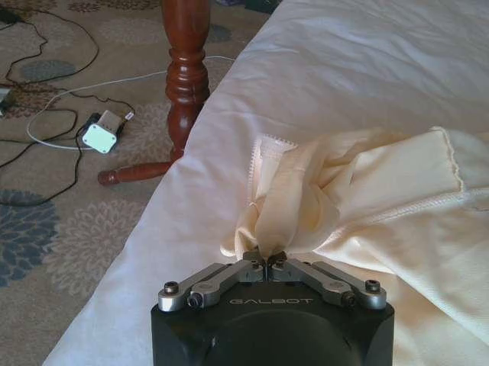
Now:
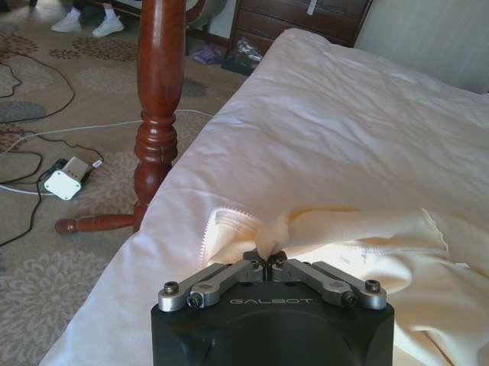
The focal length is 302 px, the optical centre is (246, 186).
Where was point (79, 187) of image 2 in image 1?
[115, 140]
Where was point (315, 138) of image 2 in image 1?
[361, 59]
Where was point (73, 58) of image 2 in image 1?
[93, 10]
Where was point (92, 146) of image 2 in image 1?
[122, 99]
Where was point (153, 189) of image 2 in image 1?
[188, 131]
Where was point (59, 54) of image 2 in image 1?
[78, 8]
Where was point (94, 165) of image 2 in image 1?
[126, 117]
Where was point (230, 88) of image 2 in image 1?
[256, 29]
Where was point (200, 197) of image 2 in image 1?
[244, 119]
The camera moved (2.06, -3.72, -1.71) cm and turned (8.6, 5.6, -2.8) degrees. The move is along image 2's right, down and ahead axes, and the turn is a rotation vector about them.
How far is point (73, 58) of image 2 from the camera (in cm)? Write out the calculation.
Same point in image 1: (93, 10)
Lens distortion: small
Corrected for the turn = (93, 10) rotated by (-8.6, -5.6, 2.8) degrees = (75, 51)
Shift in y = 51 - 58 = -7 px, too small to triangulate
Depth: about 213.7 cm
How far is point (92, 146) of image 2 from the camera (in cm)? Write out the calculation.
Same point in image 1: (122, 99)
Lens distortion: small
Corrected for the turn = (122, 99) rotated by (-8.6, -5.6, 2.8) degrees = (94, 137)
Shift in y = 137 - 146 = -9 px, too small to triangulate
Depth: about 139.6 cm
